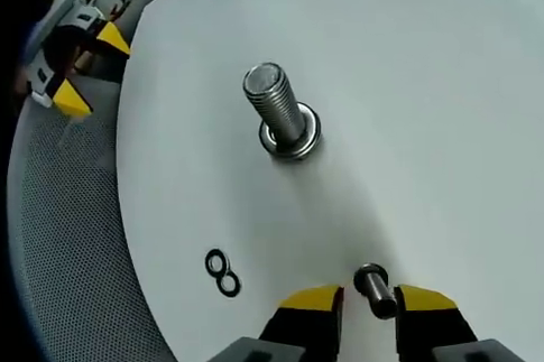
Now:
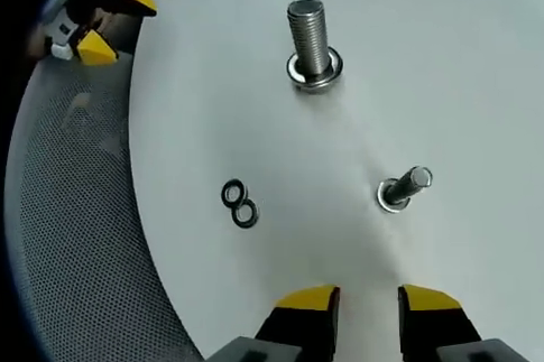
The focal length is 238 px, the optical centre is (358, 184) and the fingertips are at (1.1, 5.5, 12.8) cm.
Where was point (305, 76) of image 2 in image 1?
[279, 145]
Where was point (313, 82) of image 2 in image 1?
[288, 152]
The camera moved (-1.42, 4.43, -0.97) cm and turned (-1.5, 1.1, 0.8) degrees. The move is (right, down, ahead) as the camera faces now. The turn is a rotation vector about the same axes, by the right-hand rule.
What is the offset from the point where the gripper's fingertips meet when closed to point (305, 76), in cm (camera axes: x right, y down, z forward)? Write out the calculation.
In image 1: (279, 145)
Lens distortion: too large to triangulate
Depth by eye ≈ 14.1 cm
Right of the camera ≈ -3.4 cm
Down from the camera ≈ -7.0 cm
From the fingertips = (right, down, depth) - fingertips = (-3.4, -7.0, 14.1) - (1.1, 5.5, 12.8) = (-4.5, -12.5, 1.3) cm
Between the fingers? no
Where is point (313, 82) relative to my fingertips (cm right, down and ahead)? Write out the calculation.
In image 1: (288, 152)
Lens distortion: too large to triangulate
Depth by eye ≈ 14.0 cm
Right of the camera ≈ -2.9 cm
Down from the camera ≈ -6.5 cm
From the fingertips = (right, down, depth) - fingertips = (-2.9, -6.5, 14.0) - (1.1, 5.5, 12.8) = (-4.0, -12.0, 1.2) cm
Between the fingers? no
